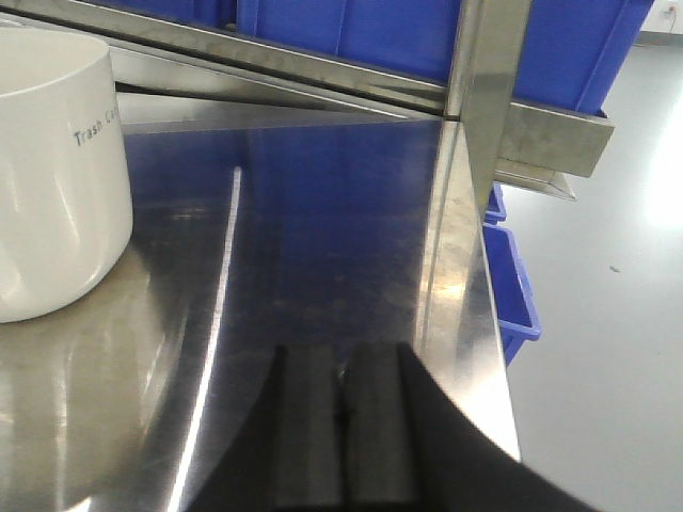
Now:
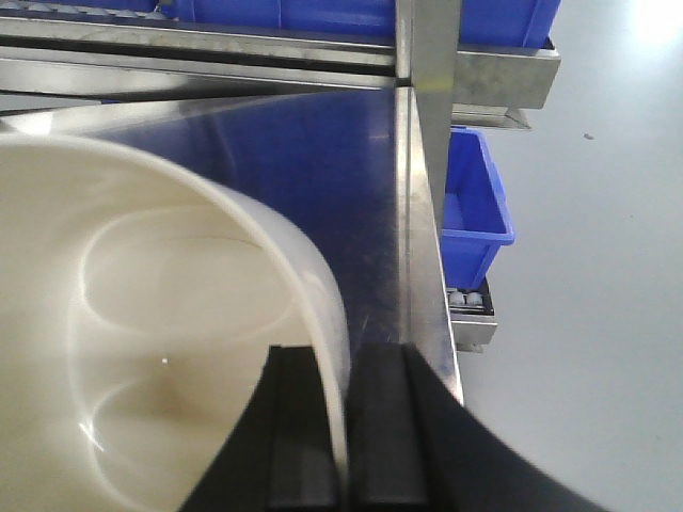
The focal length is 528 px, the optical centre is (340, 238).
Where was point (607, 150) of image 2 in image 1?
[634, 285]
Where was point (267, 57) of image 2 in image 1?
[318, 81]
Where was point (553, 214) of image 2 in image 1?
[575, 338]
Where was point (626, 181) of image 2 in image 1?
[653, 318]
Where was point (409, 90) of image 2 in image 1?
[457, 123]
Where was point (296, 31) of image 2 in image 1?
[350, 62]
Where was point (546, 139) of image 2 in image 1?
[571, 264]
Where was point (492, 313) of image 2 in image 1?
hidden
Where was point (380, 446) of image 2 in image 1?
on the gripper
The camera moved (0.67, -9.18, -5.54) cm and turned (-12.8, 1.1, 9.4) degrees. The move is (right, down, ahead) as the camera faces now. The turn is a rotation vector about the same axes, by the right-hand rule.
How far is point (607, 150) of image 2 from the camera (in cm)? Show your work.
In image 1: (634, 285)
Lens distortion: small
With the camera's turn undone = (634, 285) rotated by (12.8, -1.1, -9.4) degrees = (619, 119)
Parallax in y = 119 - 150 = -31 px
Pixels from centre = 119 - 238 = -119 px
Depth = (focal length * move down - pixels from centre * move ahead) / parallax = (528 * (-9.18) - (-119) * (-5.54)) / (-31) = (-4847.04 - 659.26) / (-31) = -5506.3 / (-31) = 177.6 cm
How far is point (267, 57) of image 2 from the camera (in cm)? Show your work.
In image 1: (318, 81)
Lens distortion: small
With the camera's turn undone = (318, 81) rotated by (12.8, -1.1, -9.4) degrees = (267, -51)
Parallax in y = -51 - 57 = -108 px
Pixels from centre = -51 - 238 = -289 px
Depth = (focal length * move down - pixels from centre * move ahead) / parallax = (528 * (-9.18) - (-289) * (-5.54)) / (-108) = (-4847.04 - 1601.06) / (-108) = -6448.1 / (-108) = 59.7 cm
